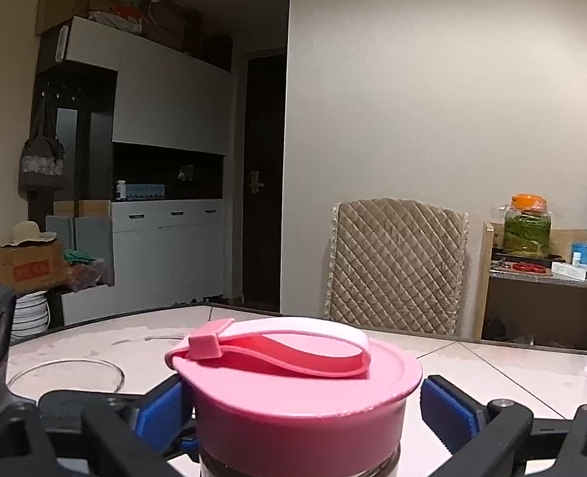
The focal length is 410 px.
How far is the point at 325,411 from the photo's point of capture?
4.09 inches

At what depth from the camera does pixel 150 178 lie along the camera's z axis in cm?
279.2

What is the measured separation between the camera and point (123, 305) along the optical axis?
7.505 feet

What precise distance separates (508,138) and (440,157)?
9.47 inches

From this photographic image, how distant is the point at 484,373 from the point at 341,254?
2.742 feet

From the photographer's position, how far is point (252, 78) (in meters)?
3.208

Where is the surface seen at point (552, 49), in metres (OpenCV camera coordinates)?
(0.847, -0.660, 1.078)

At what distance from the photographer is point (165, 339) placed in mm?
552

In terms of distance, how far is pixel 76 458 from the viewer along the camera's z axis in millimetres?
81

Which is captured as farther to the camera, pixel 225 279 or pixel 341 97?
pixel 225 279

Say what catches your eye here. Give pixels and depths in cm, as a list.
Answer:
- quilted chair (396, 264): 121.7 cm
- cap (299, 426): 10.2 cm

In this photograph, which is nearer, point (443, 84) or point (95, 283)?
point (443, 84)

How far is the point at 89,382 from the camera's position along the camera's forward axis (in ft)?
1.318

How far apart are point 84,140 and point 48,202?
0.440 metres

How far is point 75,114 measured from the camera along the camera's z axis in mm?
2247

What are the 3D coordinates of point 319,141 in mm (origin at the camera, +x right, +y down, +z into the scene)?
(93, -350, 1466)

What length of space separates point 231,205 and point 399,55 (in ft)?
7.113

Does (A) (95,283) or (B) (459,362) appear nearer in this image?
(B) (459,362)
